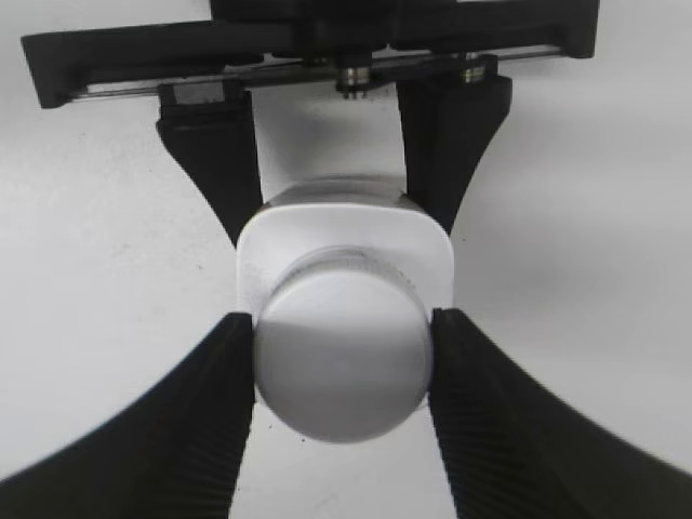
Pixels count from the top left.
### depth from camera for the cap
Close to 10.0 cm.

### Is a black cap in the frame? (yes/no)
no

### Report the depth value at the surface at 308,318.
10.0 cm.

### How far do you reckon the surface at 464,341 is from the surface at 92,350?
Looks like 18.3 cm.

